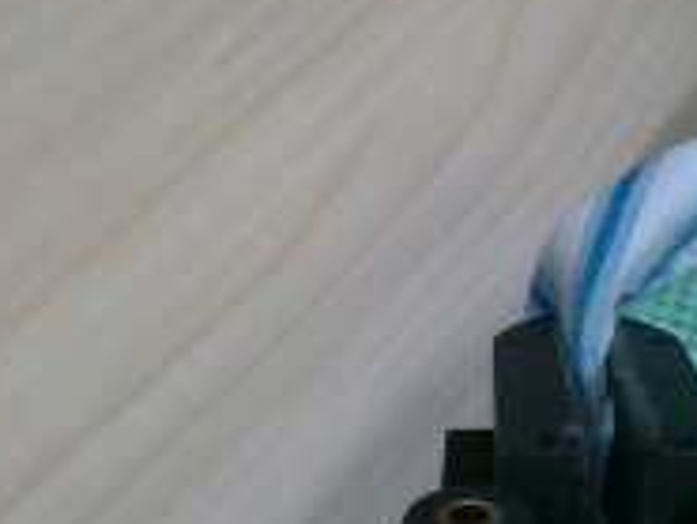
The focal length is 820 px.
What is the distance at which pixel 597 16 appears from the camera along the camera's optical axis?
0.217 m

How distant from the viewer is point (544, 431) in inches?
3.11

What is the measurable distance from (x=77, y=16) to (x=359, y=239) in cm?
11.5

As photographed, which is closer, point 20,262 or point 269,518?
point 269,518

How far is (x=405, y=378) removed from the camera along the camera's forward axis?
16.7cm

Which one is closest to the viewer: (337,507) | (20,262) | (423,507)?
(423,507)

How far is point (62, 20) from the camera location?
0.821ft

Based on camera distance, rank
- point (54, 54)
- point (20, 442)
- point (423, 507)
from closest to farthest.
1. point (423, 507)
2. point (20, 442)
3. point (54, 54)

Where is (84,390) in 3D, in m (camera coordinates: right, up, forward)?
(-0.053, -0.027, 0.180)

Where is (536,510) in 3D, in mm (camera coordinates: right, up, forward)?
(18, -24, 76)

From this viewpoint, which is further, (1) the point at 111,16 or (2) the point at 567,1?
(1) the point at 111,16

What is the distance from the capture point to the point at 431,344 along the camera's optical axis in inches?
6.71

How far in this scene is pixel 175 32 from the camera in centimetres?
24.0

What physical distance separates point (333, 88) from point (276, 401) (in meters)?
0.087

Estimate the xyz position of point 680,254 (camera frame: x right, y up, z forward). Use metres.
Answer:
(0.042, 0.001, 0.099)

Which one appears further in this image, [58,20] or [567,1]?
[58,20]

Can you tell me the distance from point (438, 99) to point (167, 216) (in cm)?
7.1

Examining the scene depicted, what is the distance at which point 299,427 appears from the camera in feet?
0.544

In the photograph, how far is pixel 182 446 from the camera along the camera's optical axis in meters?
0.168

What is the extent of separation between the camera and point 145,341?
184 mm

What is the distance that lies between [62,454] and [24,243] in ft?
0.185

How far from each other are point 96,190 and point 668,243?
153mm
